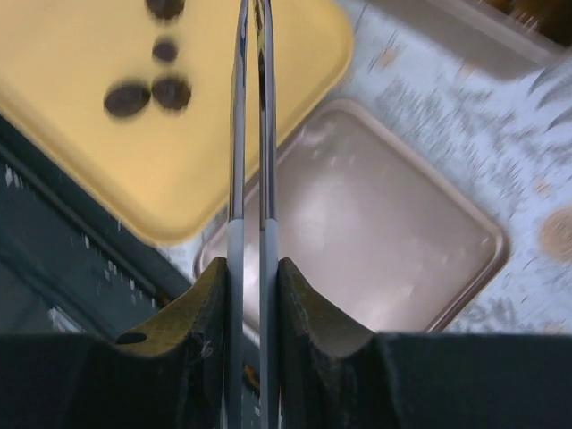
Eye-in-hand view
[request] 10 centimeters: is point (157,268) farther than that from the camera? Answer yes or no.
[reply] yes
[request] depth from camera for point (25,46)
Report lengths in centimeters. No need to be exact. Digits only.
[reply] 28
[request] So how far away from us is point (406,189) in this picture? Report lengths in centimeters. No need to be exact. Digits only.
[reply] 31
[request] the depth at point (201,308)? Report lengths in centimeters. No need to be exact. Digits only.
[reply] 9
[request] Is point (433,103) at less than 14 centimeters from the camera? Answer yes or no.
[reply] no
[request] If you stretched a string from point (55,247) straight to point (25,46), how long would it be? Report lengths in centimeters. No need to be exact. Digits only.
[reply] 16
